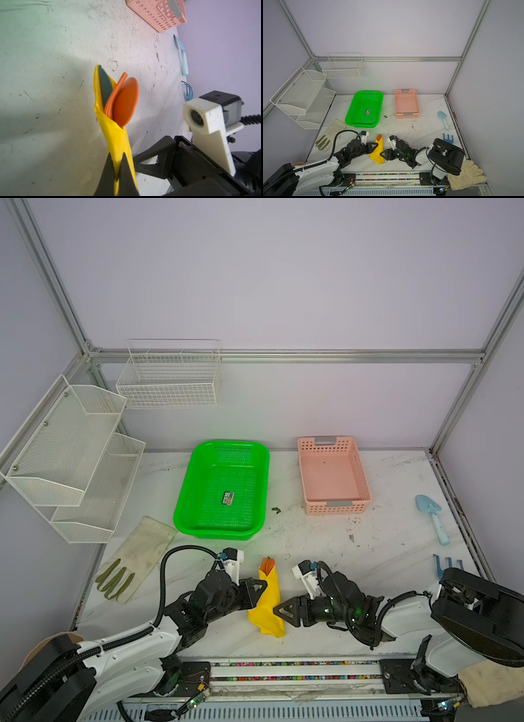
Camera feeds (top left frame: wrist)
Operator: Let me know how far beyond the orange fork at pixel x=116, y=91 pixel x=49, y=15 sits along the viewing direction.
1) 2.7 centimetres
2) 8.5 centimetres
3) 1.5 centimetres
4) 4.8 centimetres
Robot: 1
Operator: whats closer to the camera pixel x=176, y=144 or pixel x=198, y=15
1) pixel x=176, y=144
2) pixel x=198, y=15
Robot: 1
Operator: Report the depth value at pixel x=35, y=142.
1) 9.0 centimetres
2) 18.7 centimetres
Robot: 1
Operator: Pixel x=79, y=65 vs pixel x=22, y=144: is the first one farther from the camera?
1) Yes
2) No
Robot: 1
